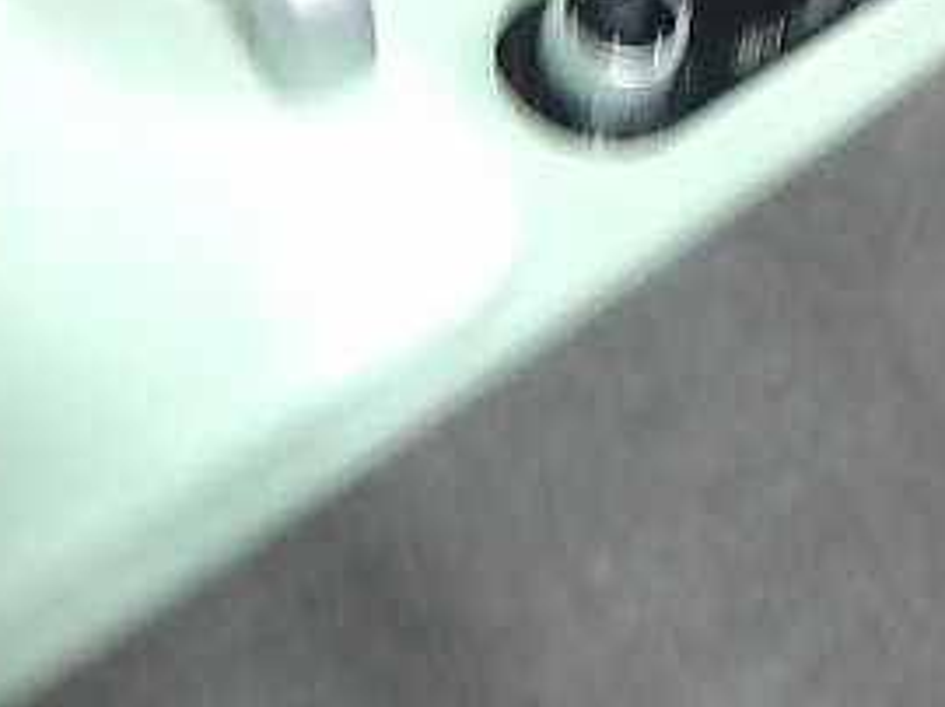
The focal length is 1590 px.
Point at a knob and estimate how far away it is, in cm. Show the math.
Pixel: (621, 15)
Opposite edges: (548, 73), (692, 10)
Apparent size = √((692 - 548)² + (73 - 10)²) = 157 px
Physical size ≈ 3.5 cm
Distance = focal length · physical size / apparent size = 1590 · 3.5 / 157 = 35.4 cm
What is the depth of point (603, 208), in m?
0.36
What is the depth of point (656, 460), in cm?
39.5
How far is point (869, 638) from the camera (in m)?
0.38
